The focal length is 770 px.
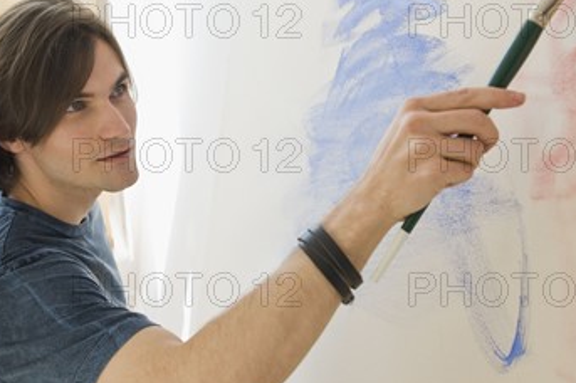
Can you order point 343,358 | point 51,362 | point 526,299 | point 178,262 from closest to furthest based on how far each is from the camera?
point 526,299, point 51,362, point 343,358, point 178,262

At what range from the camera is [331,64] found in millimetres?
948

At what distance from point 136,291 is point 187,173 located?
0.95 m

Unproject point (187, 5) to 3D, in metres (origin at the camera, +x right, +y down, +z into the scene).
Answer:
(-0.24, -0.43, 1.79)

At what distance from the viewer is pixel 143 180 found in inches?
98.5

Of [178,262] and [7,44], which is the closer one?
[7,44]

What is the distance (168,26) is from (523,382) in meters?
1.63

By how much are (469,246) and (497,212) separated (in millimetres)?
54

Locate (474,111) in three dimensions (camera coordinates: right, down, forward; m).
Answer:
(0.14, -0.06, 0.61)

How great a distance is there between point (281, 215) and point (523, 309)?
513 mm

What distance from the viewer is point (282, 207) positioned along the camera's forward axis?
1.08m

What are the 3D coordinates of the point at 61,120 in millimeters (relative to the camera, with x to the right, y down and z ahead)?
(-294, -93, 980)

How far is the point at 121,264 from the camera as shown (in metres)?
2.88

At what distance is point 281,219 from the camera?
109 centimetres

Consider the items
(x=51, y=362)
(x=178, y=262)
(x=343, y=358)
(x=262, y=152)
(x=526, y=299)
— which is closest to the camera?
(x=526, y=299)

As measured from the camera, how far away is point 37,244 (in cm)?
92

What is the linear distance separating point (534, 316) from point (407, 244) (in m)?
0.22

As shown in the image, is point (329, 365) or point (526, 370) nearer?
point (526, 370)

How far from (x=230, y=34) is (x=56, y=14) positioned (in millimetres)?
430

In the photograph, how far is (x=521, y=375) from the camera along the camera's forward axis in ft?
2.05

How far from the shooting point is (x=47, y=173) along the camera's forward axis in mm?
990

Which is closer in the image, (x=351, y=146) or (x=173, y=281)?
(x=351, y=146)

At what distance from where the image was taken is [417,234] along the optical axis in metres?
0.79
